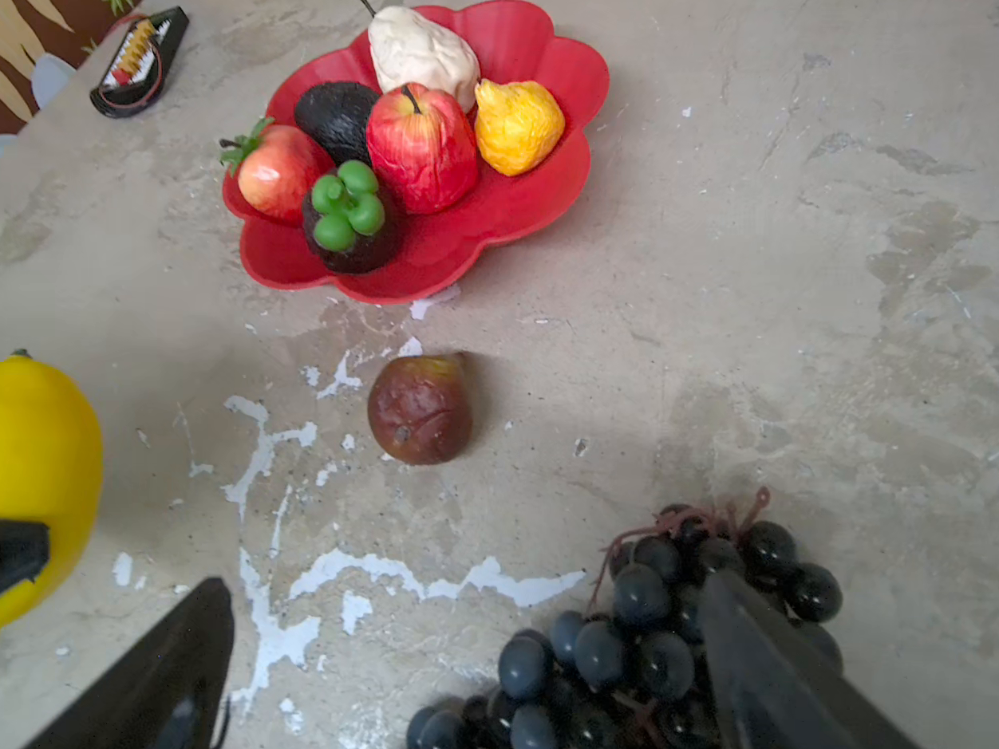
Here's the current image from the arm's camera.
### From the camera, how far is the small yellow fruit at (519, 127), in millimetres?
approximately 324 millimetres

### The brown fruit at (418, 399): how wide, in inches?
approximately 1.9 inches

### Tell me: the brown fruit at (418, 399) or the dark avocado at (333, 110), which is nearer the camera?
the brown fruit

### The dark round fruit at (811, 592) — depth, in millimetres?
approximately 188 millimetres

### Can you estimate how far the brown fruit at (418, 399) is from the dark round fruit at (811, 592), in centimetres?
approximately 16.3 centimetres

